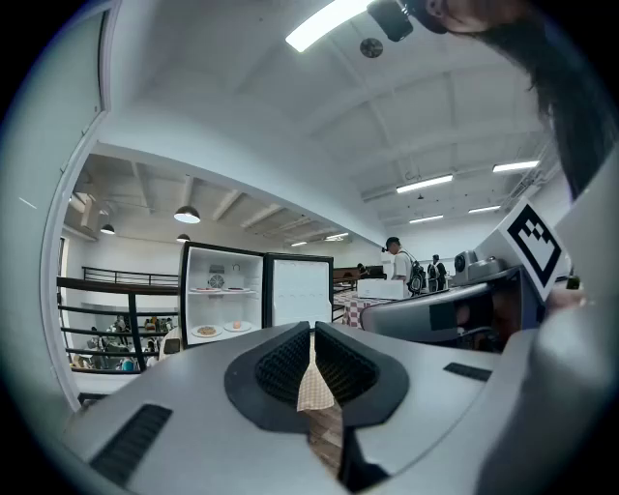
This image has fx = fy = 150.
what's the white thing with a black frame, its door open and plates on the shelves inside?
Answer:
a small open fridge
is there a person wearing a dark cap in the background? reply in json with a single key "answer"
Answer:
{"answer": "yes"}
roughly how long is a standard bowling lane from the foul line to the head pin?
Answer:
it's about 60 feet, or roughly 18 meters.
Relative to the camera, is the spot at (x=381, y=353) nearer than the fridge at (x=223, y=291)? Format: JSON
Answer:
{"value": true}
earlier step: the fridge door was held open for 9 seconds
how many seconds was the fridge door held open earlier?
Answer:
it was held open for 9 seconds.
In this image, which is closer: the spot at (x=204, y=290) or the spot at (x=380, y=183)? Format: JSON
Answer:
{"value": "spot at (x=204, y=290)"}
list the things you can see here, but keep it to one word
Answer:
fridge
